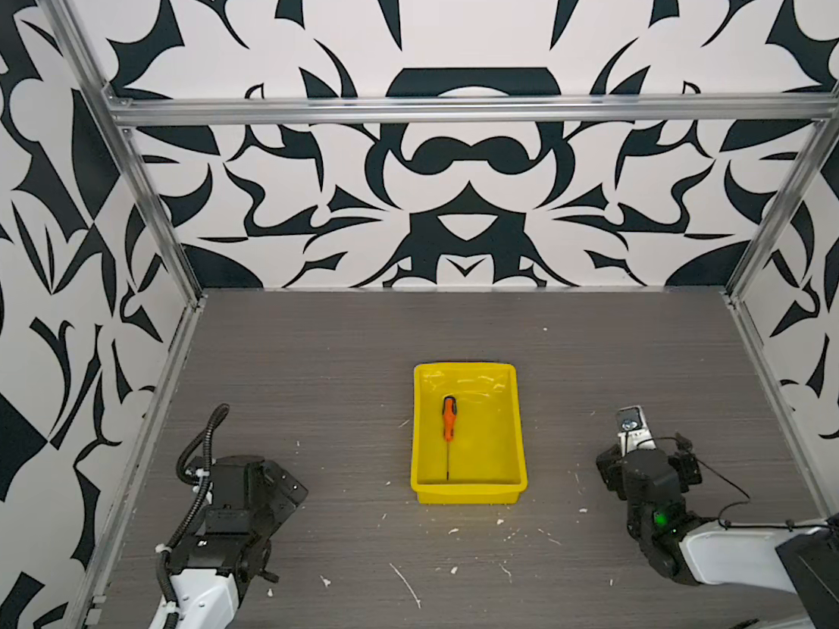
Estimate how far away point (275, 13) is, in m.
0.853
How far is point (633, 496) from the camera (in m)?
0.739
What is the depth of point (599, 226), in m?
1.170
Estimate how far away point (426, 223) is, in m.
1.147
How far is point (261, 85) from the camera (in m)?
0.941
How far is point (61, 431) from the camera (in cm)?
86.8
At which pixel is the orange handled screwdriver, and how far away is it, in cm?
(449, 408), 101.8 cm
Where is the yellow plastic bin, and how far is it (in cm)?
(467, 442), 99.6 cm
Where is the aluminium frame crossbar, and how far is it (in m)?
(116, 109), 0.931 m
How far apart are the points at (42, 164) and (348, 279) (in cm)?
58.2
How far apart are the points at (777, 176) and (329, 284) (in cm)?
91.2
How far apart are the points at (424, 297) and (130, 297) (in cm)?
57.1
